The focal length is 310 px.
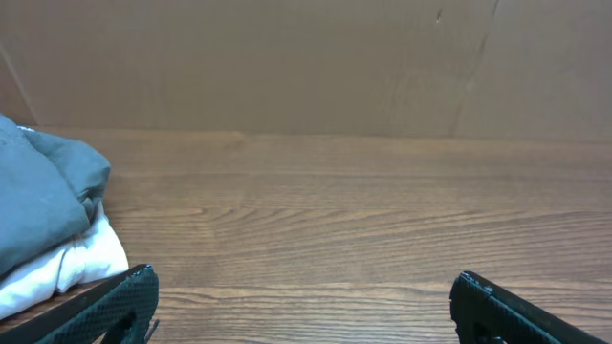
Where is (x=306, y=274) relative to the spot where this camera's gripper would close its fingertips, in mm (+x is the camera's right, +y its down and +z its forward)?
(0, 69, 217)

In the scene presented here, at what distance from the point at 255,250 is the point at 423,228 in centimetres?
20.8

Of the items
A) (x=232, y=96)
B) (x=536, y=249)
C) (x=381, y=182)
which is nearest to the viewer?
(x=536, y=249)

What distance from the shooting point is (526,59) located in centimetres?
57.9

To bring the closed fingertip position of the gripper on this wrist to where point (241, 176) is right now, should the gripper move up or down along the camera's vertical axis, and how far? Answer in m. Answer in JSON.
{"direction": "up", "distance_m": 0.028}

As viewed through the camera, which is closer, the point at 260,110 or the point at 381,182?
the point at 381,182

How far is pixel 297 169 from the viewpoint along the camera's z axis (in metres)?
0.496

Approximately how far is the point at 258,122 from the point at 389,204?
0.308 m

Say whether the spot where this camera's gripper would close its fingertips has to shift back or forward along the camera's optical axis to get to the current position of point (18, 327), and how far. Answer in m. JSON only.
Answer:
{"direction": "back", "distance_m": 0.037}

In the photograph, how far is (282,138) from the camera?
0.601m

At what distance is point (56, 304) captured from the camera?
262 mm

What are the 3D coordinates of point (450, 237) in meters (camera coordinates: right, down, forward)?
(0.175, 0.079, 0.377)

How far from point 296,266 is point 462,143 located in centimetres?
47.8

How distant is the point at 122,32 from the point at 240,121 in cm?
23.8

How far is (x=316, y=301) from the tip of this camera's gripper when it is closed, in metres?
0.209

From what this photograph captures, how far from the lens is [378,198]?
439mm

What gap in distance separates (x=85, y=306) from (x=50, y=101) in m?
0.658

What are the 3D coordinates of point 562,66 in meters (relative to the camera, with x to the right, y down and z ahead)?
(0.492, -0.205, 0.592)

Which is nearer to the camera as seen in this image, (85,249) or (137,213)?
(85,249)

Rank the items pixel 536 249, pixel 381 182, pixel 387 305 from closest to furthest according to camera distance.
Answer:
pixel 387 305 → pixel 536 249 → pixel 381 182

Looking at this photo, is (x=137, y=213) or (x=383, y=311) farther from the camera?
(x=137, y=213)

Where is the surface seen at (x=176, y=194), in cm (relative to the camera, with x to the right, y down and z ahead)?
(-17.6, 2.9, 41.7)

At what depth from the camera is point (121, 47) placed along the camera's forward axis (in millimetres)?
513

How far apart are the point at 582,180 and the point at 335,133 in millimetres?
439

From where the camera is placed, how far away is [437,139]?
63.9cm

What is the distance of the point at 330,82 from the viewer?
572 mm

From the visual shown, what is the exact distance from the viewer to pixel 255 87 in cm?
56.7
